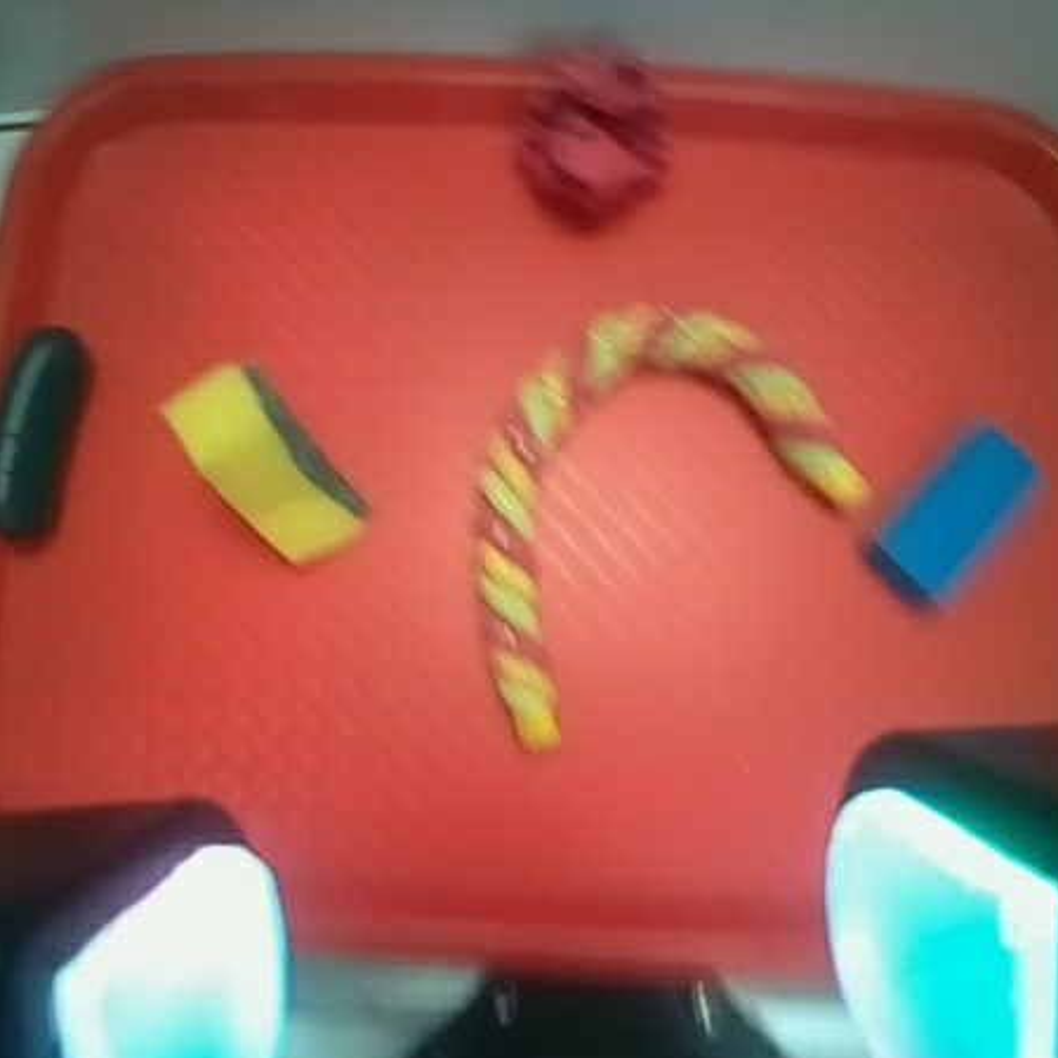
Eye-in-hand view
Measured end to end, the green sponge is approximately 67 millimeters.
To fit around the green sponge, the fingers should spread 30 millimeters.
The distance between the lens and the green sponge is 214 millimeters.
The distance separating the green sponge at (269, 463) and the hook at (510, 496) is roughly 74 millimeters.
